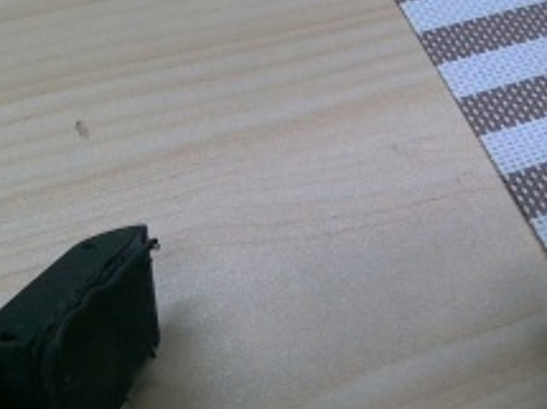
**Question:** Depth to the point at (105, 74), please.
A: 138 millimetres
B: 335 millimetres
C: 215 millimetres
**Answer:** A

**Question:** Can you tell how far the point at (92, 397) is from the camera?
A: 106 millimetres
B: 70 millimetres
C: 161 millimetres
D: 46 millimetres
**Answer:** B

**Question:** What distance separates the point at (87, 74) from the camera?
A: 138 millimetres
B: 212 millimetres
**Answer:** A

**Question:** Find the depth of the point at (283, 207).
A: 178 millimetres
B: 115 millimetres
**Answer:** B

**Question:** How far from the camera would you say the point at (489, 290) is?
A: 102 millimetres
B: 59 millimetres
**Answer:** A

**Question:** the point at (217, 8) or the point at (451, 367) nearer to camera
A: the point at (451, 367)
B: the point at (217, 8)
**Answer:** A

